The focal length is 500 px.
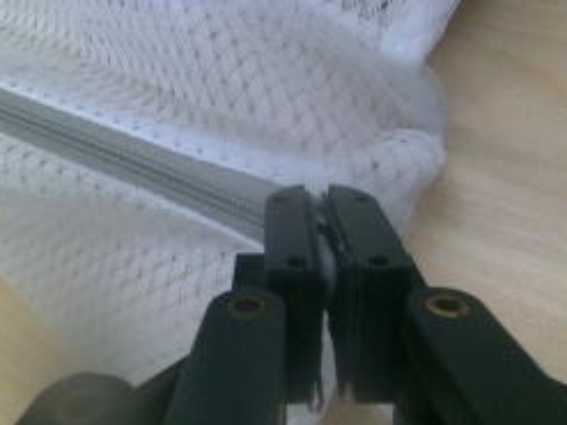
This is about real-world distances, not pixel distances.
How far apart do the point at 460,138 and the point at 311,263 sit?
101 millimetres

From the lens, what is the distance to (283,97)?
0.517 feet

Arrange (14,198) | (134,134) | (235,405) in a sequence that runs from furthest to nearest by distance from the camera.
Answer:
(14,198), (134,134), (235,405)

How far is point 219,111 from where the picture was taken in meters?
0.164

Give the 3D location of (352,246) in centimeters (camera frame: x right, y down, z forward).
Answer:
(1.1, 0.5, 8.1)

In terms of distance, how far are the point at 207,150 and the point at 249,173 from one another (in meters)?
0.016

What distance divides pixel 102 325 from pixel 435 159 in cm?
12.3

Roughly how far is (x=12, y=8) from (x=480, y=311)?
0.225m

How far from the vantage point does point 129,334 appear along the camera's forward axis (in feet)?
0.556

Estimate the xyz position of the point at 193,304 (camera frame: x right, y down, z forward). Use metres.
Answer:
(-0.029, 0.029, 0.161)

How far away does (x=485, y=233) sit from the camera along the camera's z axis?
148mm

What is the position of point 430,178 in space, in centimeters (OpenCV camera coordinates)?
(4.2, -1.0, 14.2)

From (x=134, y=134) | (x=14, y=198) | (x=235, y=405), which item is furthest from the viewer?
(x=14, y=198)

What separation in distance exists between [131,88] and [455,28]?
0.372 feet

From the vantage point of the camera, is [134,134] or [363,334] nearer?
[363,334]

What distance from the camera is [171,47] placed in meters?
0.174

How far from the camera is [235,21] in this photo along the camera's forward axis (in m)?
0.167

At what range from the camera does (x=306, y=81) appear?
158 mm

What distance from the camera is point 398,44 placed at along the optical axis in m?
0.144

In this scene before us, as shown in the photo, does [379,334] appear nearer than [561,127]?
Yes

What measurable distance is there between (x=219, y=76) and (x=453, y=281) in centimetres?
9.8

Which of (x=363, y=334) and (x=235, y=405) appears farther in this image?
(x=363, y=334)

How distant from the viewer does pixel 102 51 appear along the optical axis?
190mm
